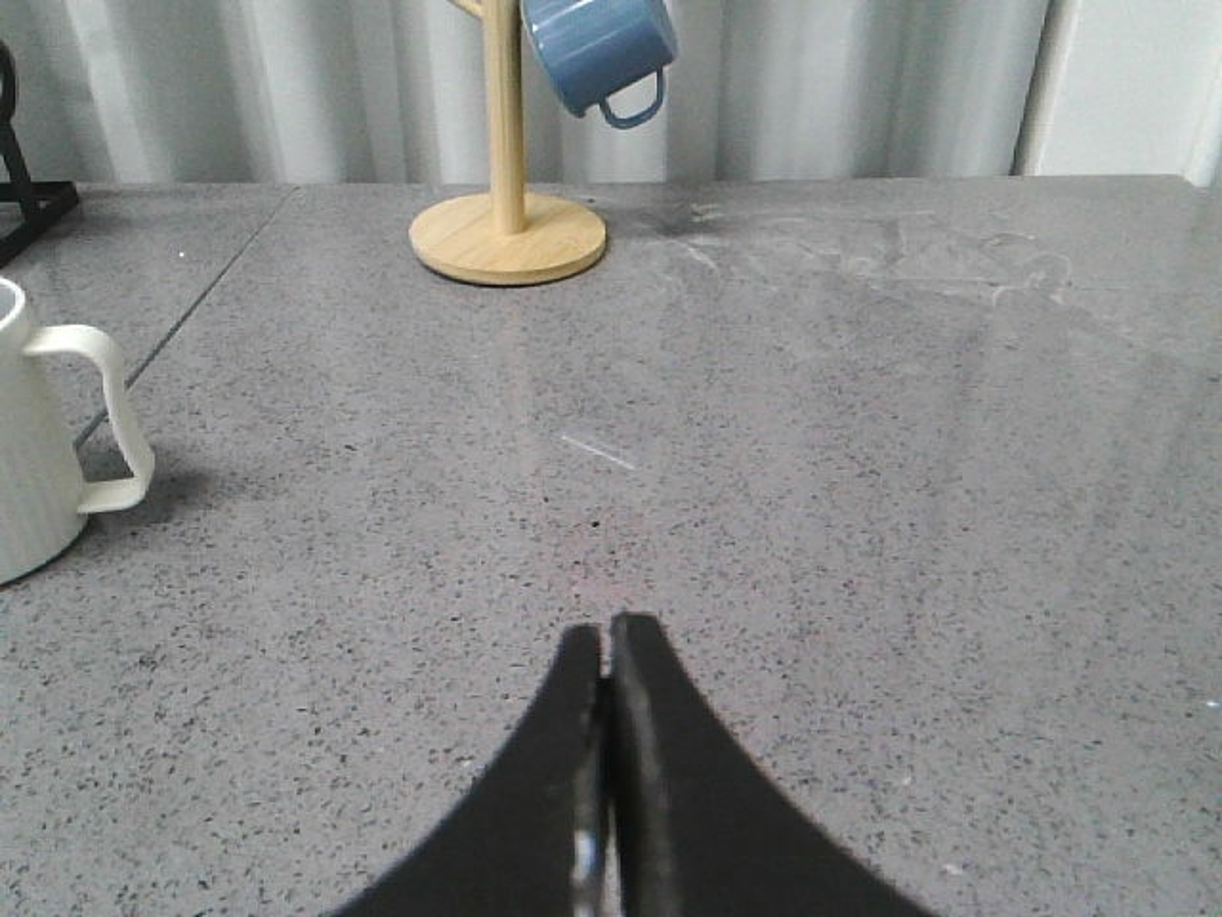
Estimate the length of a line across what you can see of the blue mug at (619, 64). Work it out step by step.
Actual span: about 7.0 cm
Edge pixels: (543, 64), (665, 64)
Span in pixels = 665 - 543 = 122 px
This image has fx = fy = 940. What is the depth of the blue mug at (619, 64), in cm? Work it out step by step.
Distance from the camera = focal length * actual span / span in pixels = 940 * 7.0 / 122 = 53.9 cm
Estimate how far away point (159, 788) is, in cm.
27.8
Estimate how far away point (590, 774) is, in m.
0.081
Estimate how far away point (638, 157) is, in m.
0.738
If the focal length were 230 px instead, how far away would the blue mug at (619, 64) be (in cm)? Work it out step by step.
Distance from the camera = focal length * actual span / span in pixels = 230 * 7.0 / 122 = 13.2 cm
